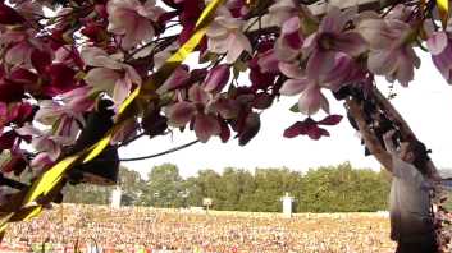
true width of the magnolia blossom at (314, 82): 21 centimetres
the white shirt major axis length: 68 centimetres
which farther the white shirt or the magnolia blossom at (314, 82): the white shirt
